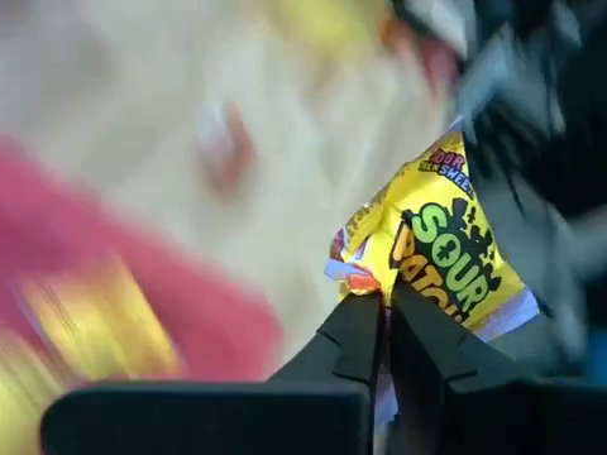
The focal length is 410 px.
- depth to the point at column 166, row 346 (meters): 0.32
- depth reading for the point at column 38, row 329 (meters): 0.29
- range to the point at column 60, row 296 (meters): 0.30
